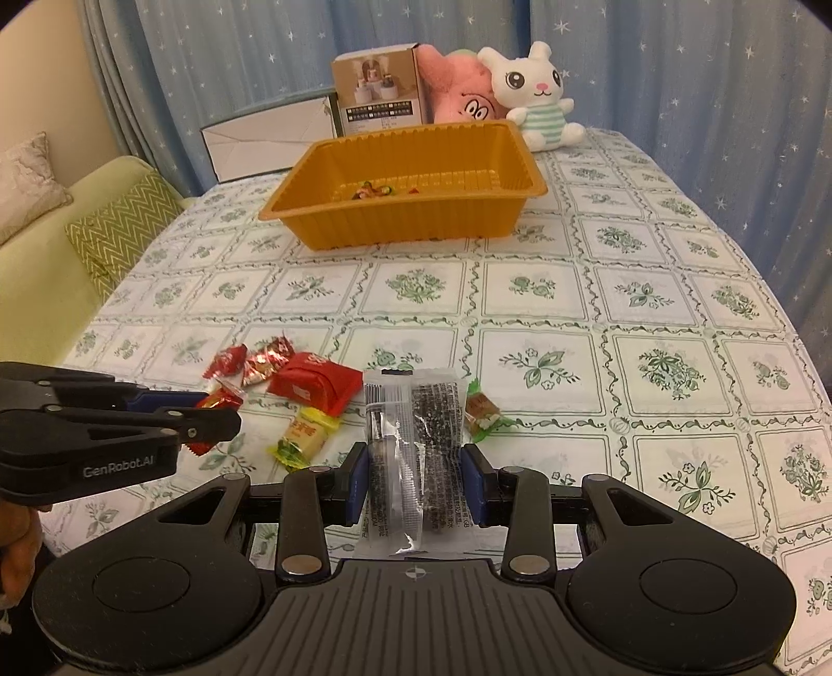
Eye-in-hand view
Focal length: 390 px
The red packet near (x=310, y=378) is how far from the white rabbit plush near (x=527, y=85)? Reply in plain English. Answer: The Euclidean distance from the white rabbit plush near (x=527, y=85) to the red packet near (x=310, y=378) measures 20.1 in.
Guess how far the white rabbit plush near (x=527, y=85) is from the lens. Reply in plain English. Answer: The camera sees the white rabbit plush near (x=527, y=85) at a depth of 17.5 in.
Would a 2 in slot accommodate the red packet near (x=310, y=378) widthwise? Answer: Yep.
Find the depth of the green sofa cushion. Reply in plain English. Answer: The estimated depth of the green sofa cushion from the camera is 36.3 in.
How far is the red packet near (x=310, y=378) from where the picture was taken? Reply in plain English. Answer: In this image, the depth of the red packet near (x=310, y=378) is roughly 9.6 in.
